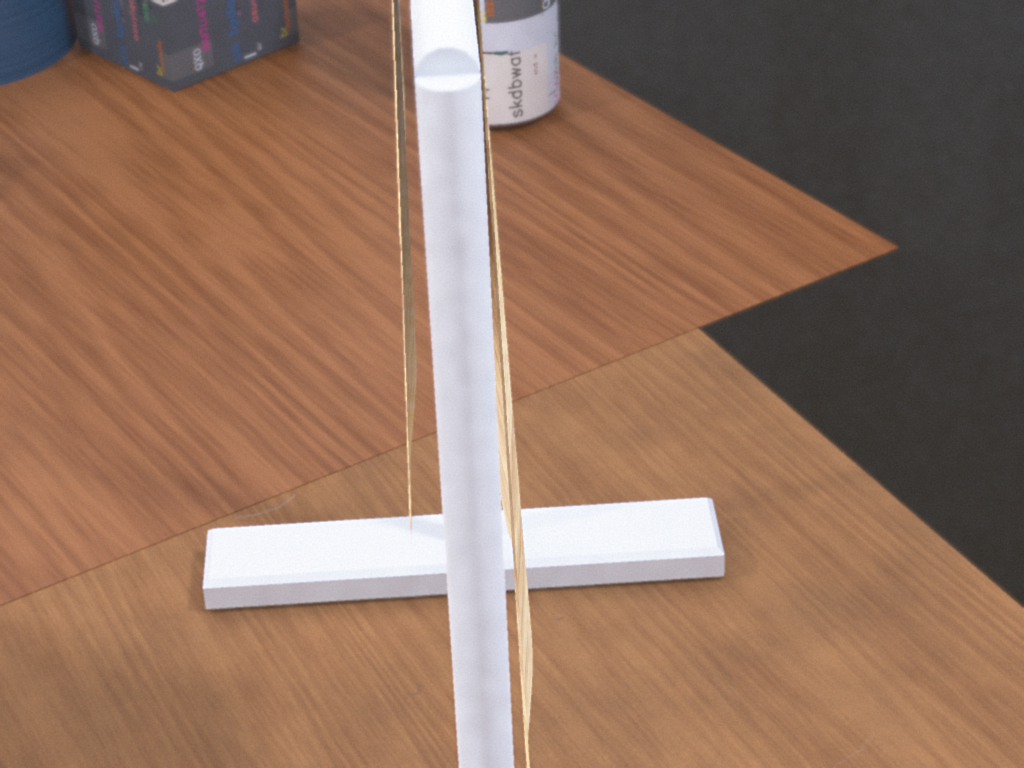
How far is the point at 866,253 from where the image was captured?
35.72 inches

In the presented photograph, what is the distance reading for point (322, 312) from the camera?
885 mm

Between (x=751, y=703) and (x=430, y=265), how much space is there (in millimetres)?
420

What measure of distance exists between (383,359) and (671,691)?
8.25 inches

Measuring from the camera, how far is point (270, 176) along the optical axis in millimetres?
979

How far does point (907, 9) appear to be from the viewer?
1.305 metres

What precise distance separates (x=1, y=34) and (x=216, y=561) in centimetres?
40.1

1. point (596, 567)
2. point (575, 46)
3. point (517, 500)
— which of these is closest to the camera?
point (517, 500)

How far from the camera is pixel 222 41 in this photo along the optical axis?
1.058m

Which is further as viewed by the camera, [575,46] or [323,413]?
[575,46]

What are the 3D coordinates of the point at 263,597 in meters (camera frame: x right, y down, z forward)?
(-0.076, 0.065, 0.732)

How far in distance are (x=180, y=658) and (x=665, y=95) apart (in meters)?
0.937

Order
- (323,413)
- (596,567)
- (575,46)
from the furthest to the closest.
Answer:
1. (575,46)
2. (323,413)
3. (596,567)

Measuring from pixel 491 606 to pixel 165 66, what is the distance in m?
0.763

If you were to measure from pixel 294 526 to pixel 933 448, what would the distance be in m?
0.728

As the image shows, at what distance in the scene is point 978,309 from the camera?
4.341ft

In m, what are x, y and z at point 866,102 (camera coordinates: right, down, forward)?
(0.203, -0.161, 1.368)

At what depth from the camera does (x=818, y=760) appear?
2.190ft

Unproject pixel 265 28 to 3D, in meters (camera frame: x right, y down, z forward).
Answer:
(-0.111, -0.160, 1.073)

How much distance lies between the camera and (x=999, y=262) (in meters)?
1.292

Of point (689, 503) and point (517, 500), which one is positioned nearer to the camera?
point (517, 500)

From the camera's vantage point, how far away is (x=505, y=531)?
745 mm
